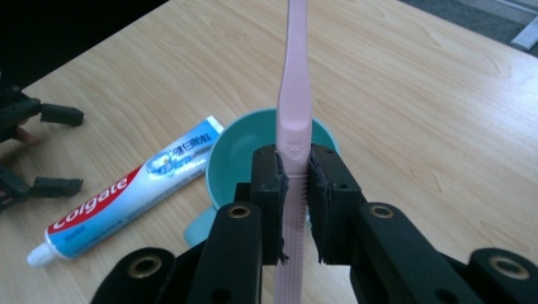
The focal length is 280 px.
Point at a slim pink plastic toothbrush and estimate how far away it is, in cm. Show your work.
Location: (293, 109)
Edges: (277, 151), (308, 152)
Size in the image = √((308 − 277)² + (152 − 151)²) = 31 px
True size ≈ 1.0 cm
Distance = focal length × true size / size in the image = 280 × 1.0 / 31 = 9.0 cm
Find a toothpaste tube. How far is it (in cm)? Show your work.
Location: (178, 164)
Edges: (117, 183), (138, 214)
Size in the image = √((138 − 117)² + (214 − 183)²) = 37 px
True size ≈ 3.6 cm
Distance = focal length × true size / size in the image = 280 × 3.6 / 37 = 27.2 cm
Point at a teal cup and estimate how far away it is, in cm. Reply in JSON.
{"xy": [249, 134], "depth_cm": 20.9}
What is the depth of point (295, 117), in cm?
9.1
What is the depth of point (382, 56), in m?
0.342
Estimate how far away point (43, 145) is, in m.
0.338
